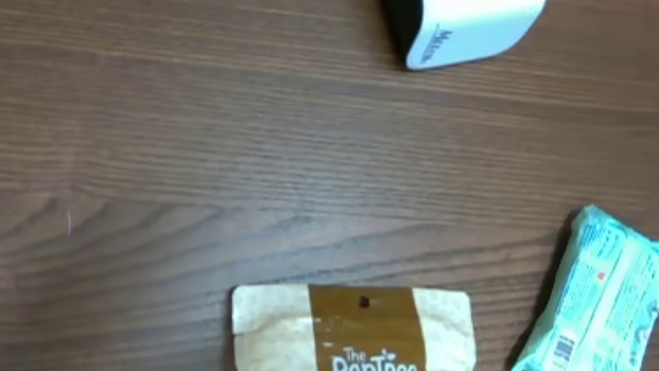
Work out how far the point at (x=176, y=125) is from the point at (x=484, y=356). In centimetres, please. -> around 24 cm
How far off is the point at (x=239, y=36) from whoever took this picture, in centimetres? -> around 37 cm
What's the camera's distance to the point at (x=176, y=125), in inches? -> around 14 in
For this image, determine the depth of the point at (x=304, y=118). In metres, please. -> around 0.37 m
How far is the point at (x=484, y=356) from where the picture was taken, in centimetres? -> around 36 cm
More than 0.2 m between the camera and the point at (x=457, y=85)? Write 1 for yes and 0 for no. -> 1
